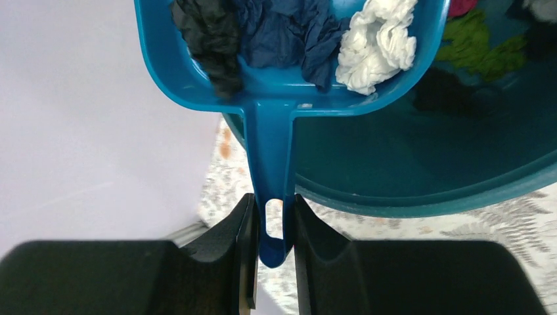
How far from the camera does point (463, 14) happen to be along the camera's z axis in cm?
30.3

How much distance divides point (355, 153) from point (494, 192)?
11.2cm

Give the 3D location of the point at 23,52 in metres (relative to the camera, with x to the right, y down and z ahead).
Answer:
(-0.314, -0.132, 0.344)

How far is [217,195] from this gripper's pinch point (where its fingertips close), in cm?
58.9

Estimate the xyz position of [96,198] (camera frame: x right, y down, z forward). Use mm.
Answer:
(-344, 71, 525)

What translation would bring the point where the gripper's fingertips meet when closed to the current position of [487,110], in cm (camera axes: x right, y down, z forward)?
(22.7, -7.3, 15.4)

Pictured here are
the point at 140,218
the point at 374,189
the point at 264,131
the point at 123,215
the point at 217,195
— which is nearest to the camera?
the point at 264,131

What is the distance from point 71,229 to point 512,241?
691 millimetres

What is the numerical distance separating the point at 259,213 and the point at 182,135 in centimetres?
51.3

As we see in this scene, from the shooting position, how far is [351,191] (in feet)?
0.542

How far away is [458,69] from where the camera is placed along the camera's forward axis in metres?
0.323

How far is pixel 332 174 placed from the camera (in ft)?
0.611

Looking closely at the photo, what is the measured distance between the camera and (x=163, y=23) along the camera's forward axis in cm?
12.1

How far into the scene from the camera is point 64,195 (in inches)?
18.74

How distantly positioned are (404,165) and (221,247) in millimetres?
155

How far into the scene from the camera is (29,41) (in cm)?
34.1

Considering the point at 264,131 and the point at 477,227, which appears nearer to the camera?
the point at 264,131

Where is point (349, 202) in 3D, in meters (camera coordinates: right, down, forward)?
(0.038, 0.023, 0.157)

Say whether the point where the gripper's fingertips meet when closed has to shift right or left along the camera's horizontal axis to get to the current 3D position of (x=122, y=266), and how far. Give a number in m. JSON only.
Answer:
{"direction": "left", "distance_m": 0.019}

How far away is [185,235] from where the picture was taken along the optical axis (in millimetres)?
734

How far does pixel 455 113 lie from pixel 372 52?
0.880ft

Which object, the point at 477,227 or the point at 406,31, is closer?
the point at 406,31

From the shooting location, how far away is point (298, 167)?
19.2 cm

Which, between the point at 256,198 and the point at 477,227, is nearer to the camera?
the point at 256,198

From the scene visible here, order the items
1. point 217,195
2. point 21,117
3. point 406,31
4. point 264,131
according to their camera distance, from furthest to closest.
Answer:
point 217,195 → point 21,117 → point 264,131 → point 406,31

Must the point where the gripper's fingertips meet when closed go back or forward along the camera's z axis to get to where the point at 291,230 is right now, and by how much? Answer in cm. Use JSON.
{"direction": "back", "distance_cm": 2.4}

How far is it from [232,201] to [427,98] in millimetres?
481
